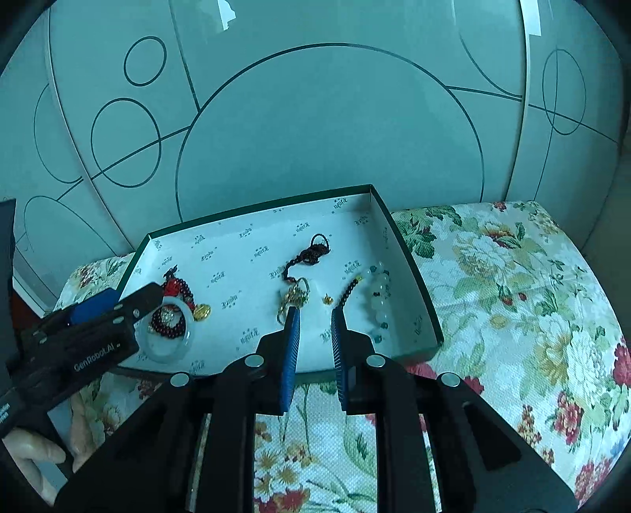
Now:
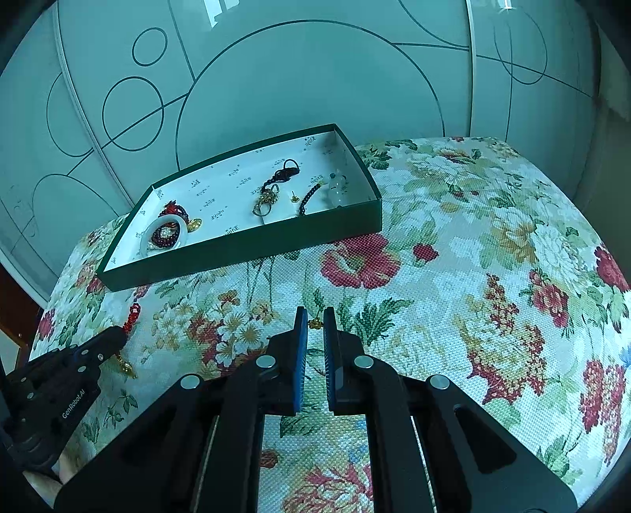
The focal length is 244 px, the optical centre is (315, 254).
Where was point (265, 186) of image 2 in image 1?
[288, 270]
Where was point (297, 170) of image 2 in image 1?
[326, 248]
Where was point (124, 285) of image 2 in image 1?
[125, 373]
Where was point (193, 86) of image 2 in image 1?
[197, 117]
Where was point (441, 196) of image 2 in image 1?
[491, 304]
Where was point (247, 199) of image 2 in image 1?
[265, 284]
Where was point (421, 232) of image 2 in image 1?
[470, 360]
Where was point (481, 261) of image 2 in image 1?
[520, 391]
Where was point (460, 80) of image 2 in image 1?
[508, 134]
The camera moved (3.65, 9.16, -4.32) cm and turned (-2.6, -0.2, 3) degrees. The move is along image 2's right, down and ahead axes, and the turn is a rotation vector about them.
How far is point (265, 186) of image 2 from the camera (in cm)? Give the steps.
In image 1: (288, 270)
Lens distortion: small
With the camera's turn undone = (288, 270) rotated by (2.6, 0.2, -3) degrees = (289, 260)
Disparity in y = 260 - 186 = 74 px
Pixels from centre = 260 - 254 = 6 px
Depth = (focal length * move down - pixels from centre * move ahead) / disparity = (244 * 9.16 - 6 * (-4.32)) / 74 = (2235.04 - (-25.92)) / 74 = 2260.96 / 74 = 30.6 cm
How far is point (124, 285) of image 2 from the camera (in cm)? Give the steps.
In image 1: (125, 373)
Lens distortion: too large to triangulate
Depth by eye ≈ 22.3 cm
